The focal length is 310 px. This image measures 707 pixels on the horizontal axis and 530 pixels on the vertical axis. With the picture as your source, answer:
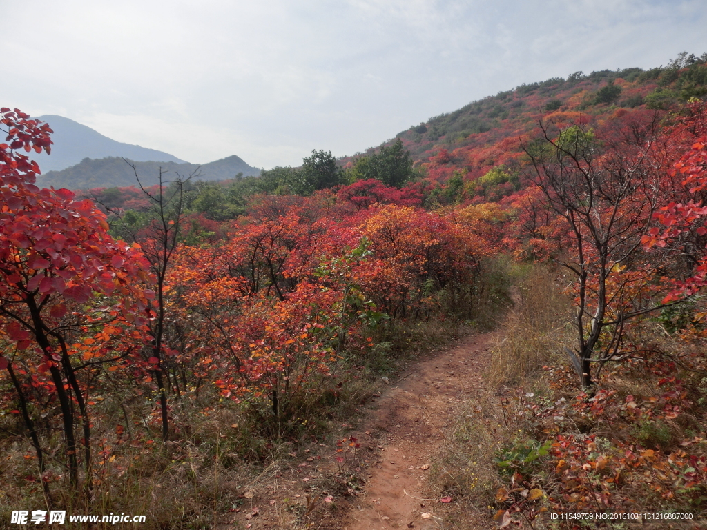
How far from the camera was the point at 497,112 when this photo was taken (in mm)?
42781

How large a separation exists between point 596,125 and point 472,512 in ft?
94.0

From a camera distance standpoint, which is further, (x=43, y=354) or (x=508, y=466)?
(x=508, y=466)

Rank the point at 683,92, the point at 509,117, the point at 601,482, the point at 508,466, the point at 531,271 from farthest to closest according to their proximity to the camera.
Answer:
1. the point at 509,117
2. the point at 683,92
3. the point at 531,271
4. the point at 508,466
5. the point at 601,482

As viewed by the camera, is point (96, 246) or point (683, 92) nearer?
point (96, 246)

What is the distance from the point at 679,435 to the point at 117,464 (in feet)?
15.6

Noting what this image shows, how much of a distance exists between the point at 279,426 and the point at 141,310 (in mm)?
2627

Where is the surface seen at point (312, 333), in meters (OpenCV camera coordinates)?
(-0.71, 1.18, 5.36)

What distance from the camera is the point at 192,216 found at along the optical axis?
1977 cm

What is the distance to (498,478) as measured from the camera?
276cm

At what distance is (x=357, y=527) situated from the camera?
9.02ft

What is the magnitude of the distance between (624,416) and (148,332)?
4961 mm

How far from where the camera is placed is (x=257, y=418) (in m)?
3.85

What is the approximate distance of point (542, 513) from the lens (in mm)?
2350

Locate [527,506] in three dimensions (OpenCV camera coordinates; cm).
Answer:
(136, 189, 244)

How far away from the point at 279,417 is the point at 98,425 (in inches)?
81.0

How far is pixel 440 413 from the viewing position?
4.59 m

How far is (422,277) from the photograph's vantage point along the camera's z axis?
9570mm

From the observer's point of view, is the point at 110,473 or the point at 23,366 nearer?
the point at 110,473

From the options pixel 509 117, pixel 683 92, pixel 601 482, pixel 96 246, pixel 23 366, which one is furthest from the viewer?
pixel 509 117

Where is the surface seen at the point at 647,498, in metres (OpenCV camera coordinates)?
(1.97, 1.57, 2.09)

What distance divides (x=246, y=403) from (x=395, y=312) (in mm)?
4438

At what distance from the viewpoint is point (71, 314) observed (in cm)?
293
